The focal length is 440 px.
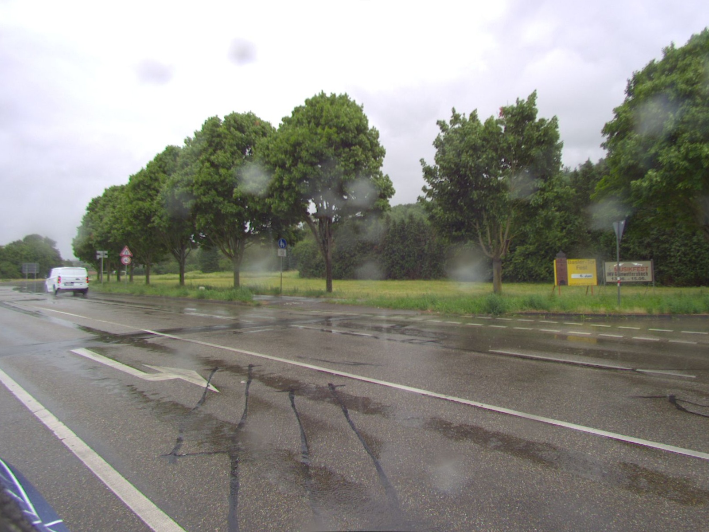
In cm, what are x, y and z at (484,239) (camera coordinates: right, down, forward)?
(662, -130, 2223)

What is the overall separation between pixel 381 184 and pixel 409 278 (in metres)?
37.0

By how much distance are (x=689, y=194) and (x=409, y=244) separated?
4000 centimetres

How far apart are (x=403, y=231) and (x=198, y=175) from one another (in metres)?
35.7

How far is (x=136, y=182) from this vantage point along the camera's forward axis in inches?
1411

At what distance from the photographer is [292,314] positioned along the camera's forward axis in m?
16.9

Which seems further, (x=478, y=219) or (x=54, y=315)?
(x=478, y=219)

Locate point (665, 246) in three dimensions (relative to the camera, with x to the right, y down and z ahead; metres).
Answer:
(26.11, -1.61, 36.27)

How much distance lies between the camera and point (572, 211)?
44.0m

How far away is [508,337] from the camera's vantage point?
14.9 meters

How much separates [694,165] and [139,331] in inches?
784

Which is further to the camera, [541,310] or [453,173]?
[453,173]

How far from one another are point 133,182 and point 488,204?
96.9 feet

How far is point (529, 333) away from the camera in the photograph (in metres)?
15.0

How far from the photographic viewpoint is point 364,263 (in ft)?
212

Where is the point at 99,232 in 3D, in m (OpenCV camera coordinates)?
(-28.47, -3.56, 50.26)

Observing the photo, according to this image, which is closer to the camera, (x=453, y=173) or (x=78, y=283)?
(x=453, y=173)

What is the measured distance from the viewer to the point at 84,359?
299 inches

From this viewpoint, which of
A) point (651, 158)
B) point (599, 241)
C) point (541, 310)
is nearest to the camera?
point (541, 310)

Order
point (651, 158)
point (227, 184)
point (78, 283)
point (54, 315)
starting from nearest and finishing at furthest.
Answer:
1. point (54, 315)
2. point (651, 158)
3. point (227, 184)
4. point (78, 283)

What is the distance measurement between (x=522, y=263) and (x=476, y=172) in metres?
28.2

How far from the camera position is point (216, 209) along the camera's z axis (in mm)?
27851

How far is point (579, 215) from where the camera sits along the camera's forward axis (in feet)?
143
